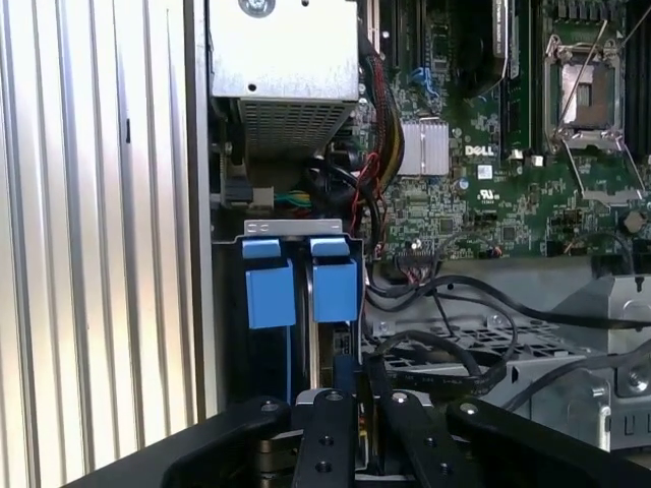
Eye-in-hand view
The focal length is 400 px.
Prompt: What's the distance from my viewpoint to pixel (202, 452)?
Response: 0.089 m.

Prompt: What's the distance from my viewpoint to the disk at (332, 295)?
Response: 0.183 m.

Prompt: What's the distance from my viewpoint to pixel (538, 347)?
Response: 0.291 m.

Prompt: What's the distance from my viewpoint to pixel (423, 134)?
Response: 0.321 m.

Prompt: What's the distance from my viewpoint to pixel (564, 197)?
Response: 0.356 m.

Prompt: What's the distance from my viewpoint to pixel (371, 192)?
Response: 0.256 m.

